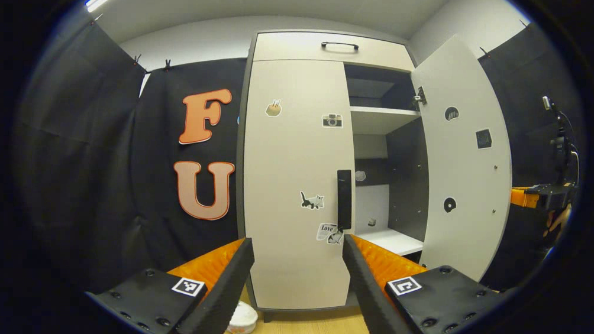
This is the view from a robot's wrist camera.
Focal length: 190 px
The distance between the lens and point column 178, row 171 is 29.4 inches.
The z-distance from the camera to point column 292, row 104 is 15.8 inches.
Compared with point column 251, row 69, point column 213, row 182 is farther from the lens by 13.8 inches.
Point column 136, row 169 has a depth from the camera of 25.3 inches.
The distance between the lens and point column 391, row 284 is 2.7 inches.
